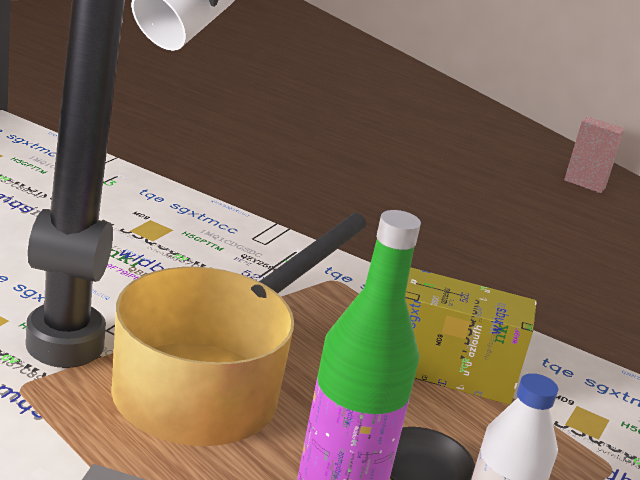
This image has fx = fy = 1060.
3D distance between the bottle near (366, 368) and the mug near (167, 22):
63.8 cm
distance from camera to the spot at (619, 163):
349.0 cm
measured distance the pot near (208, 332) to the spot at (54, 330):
16.1 cm
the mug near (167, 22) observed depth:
128.2 cm
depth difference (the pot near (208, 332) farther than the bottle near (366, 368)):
31.4 cm
